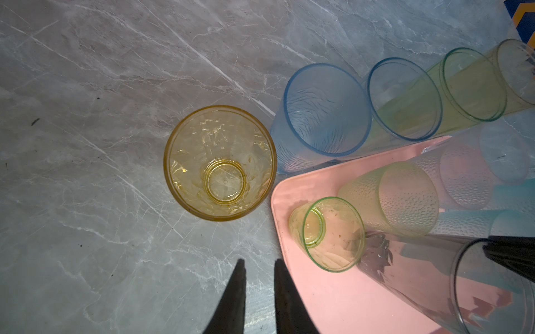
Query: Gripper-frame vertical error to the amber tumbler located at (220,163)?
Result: down: 3.6 centimeters
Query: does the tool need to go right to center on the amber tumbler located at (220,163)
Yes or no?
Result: no
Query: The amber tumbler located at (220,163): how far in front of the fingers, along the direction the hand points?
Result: 18.3 centimeters
